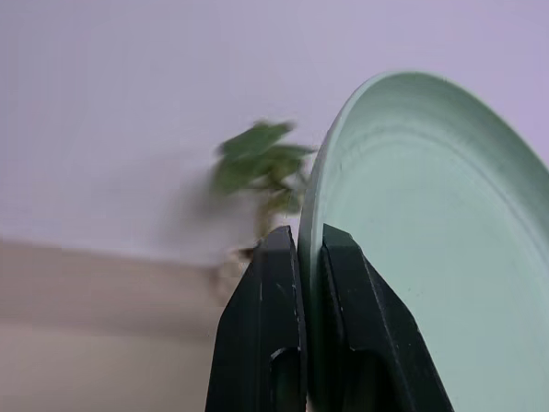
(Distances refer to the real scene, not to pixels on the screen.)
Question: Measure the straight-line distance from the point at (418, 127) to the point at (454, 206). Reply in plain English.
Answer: My estimate is 4.1 centimeters.

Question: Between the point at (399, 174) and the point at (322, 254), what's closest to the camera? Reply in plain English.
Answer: The point at (322, 254) is nearer.

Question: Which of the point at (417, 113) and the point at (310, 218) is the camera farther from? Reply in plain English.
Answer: My answer is the point at (417, 113).

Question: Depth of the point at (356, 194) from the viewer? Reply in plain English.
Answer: Roughly 13.8 centimeters from the viewpoint.

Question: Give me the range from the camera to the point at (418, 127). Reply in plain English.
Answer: 17.0 centimeters from the camera.

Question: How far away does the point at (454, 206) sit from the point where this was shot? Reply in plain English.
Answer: It's about 17.5 centimeters away.

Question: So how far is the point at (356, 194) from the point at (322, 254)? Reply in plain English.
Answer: Around 6.5 centimeters, point to point.

